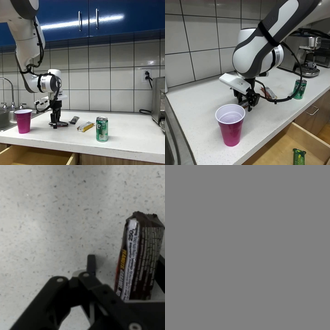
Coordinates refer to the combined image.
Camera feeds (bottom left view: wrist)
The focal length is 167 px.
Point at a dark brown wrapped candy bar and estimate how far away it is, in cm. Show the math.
Location: (140, 261)
Edge pixels: (119, 253), (157, 260)
Apparent size = √((157 - 119)² + (260 - 253)²) = 39 px
True size ≈ 3.3 cm
Depth = focal length · true size / apparent size = 167 · 3.3 / 39 = 14.1 cm
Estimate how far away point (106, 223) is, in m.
0.16
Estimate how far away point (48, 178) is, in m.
0.14
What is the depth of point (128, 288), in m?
0.15
